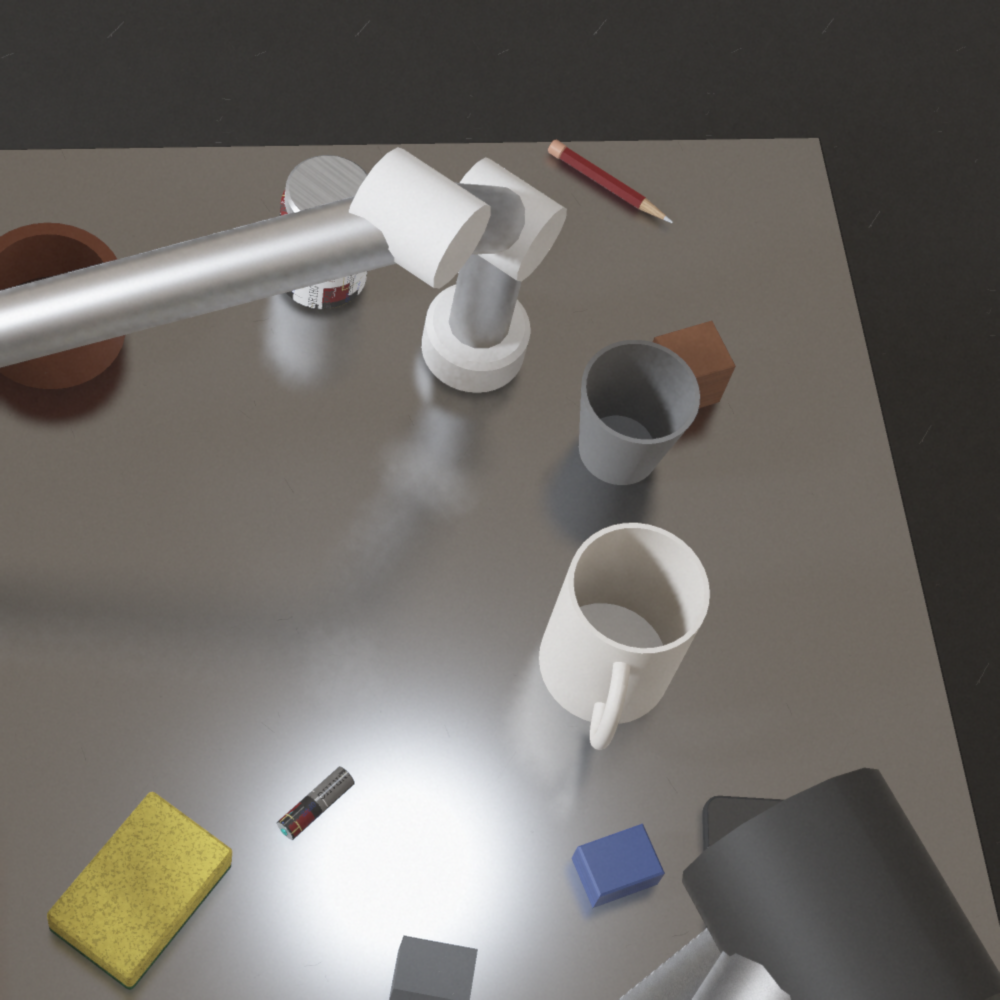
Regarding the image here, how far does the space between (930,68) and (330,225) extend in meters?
1.476

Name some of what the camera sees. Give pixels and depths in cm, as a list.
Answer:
- pencil (604,179): 146.5 cm
- sponge (140,890): 117.3 cm

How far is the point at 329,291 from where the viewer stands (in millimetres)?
1371

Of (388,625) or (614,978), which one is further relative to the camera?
(388,625)

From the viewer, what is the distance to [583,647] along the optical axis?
1214mm

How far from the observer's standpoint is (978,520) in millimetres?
2143

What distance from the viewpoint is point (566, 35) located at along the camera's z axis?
236.2 centimetres

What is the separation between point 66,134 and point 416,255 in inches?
47.91

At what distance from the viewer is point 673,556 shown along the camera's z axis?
4.071ft

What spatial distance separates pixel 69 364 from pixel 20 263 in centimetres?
8.4

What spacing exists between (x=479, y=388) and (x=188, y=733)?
0.976 feet

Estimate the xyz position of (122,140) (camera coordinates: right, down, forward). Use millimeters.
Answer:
(-394, -375, 2216)

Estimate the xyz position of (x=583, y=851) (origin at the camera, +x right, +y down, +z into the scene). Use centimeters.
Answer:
(4.8, 20.2, 122.2)

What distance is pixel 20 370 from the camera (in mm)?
1325

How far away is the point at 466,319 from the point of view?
1.333m

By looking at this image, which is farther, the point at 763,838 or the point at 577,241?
the point at 577,241

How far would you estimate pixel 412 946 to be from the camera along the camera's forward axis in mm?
1174

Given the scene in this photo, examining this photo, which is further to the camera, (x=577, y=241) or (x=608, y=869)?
(x=577, y=241)
